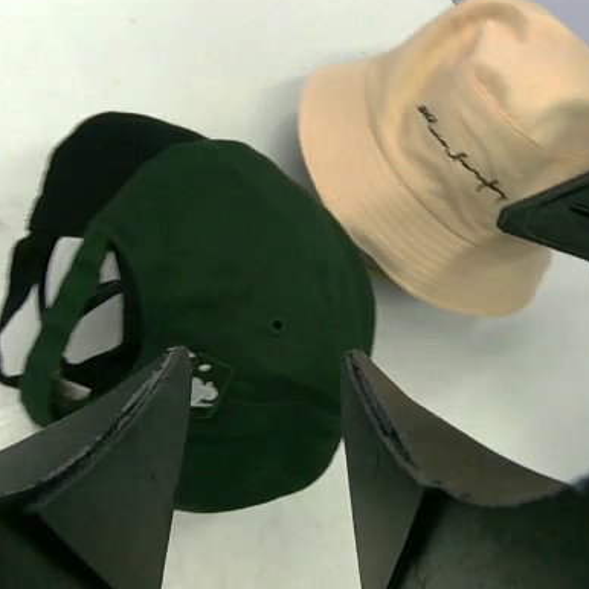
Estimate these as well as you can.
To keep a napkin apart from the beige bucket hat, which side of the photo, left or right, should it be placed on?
Left.
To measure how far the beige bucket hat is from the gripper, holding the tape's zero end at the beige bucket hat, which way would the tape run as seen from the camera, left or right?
Left.
